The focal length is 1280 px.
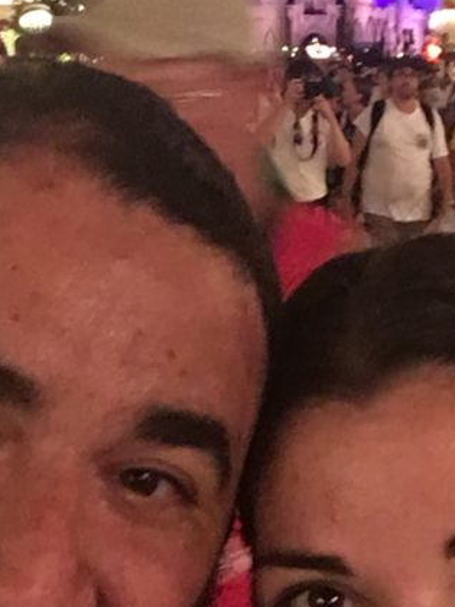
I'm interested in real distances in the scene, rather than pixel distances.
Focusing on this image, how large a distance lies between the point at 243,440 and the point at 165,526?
0.50ft

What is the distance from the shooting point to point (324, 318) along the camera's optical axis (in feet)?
5.43

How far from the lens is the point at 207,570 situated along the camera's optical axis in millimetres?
1729

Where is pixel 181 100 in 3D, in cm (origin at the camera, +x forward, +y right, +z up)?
(214, -8, 33)

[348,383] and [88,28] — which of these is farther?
[88,28]

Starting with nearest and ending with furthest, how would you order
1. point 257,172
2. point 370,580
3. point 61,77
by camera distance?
point 370,580 < point 61,77 < point 257,172

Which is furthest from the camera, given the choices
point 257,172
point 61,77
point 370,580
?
point 257,172

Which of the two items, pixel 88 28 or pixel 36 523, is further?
pixel 88 28

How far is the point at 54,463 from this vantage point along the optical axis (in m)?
1.58

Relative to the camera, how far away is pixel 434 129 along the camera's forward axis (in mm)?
9956

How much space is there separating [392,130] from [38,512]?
828 centimetres

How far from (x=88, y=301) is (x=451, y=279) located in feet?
1.50

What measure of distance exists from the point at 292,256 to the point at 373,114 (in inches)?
295

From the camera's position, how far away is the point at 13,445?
62.5 inches

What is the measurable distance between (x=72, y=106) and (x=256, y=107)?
0.65 m

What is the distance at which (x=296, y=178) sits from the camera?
373cm

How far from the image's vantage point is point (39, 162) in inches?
66.6

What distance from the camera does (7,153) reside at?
5.55 feet

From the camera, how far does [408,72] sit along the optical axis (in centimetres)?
1062

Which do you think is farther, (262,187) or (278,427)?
(262,187)

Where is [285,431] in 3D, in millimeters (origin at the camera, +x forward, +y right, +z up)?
(1617, 74, -163)

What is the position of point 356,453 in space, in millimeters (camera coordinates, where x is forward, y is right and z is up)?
(1509, 153, -178)

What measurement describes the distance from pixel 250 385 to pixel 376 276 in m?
0.23
